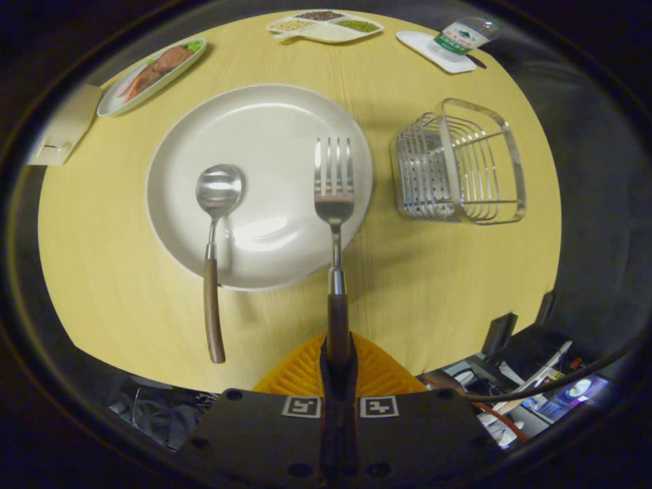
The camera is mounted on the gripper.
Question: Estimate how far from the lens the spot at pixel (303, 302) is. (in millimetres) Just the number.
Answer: 221

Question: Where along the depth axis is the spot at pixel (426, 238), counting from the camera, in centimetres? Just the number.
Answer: 22.9

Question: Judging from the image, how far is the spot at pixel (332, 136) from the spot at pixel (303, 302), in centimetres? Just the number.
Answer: 19.3

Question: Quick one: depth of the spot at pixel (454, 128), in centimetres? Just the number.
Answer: 21.5

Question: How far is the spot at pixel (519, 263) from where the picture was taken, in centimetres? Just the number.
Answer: 24.9

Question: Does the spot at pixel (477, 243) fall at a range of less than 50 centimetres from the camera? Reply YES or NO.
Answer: YES

